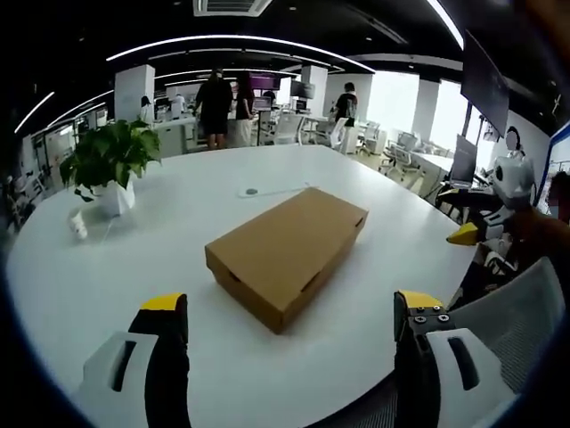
**What depth does the camera see point (x=423, y=125) at? Tell me briefly.**
3.71 m.

**Report the depth value at point (x=271, y=316). Tell me briefly.**
It's roughly 0.22 m from the lens.

**Point (x=285, y=242) — depth? Tell me briefly.**
I'd estimate 0.29 m.

**Depth estimate for point (x=201, y=131), please. Tell me briefly.**
2.47 m from the camera.

**distance camera point (x=179, y=144)
Tell me briefly.**
Depth: 2.59 m.

**How far away does point (x=380, y=157) sit from the point where this was shot? Tell me briefly.**
Roughly 4.39 m from the viewpoint.

**Please compute the straight-line distance between point (x=380, y=157) and point (x=285, y=242). Tell me briefly.**
Roughly 4.94 m in a straight line.

